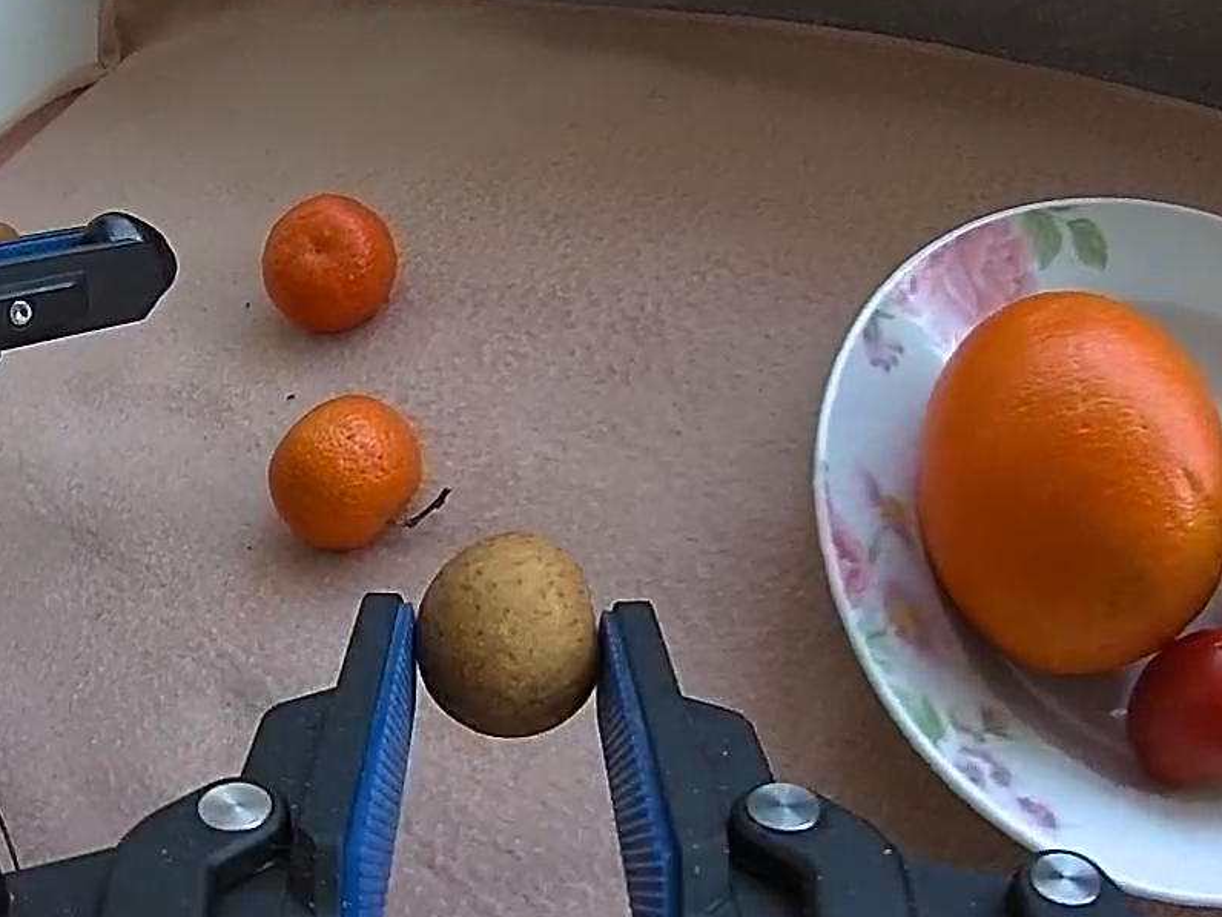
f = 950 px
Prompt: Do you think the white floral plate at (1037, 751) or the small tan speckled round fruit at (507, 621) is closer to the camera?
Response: the small tan speckled round fruit

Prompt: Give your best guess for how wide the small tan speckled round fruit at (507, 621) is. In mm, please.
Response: about 23 millimetres

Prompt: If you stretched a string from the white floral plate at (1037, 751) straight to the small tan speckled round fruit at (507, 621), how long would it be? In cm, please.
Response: about 11.0 centimetres

